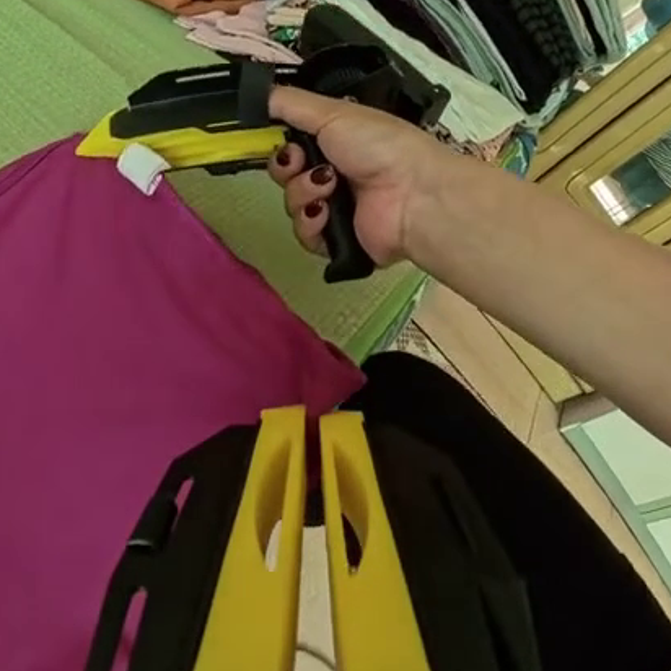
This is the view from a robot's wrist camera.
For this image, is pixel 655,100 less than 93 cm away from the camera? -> No.
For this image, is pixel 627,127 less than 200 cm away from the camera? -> Yes.
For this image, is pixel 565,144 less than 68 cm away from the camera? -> No.
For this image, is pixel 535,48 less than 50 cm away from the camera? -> No.
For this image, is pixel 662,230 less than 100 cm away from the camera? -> No.
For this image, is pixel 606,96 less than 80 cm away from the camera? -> No.
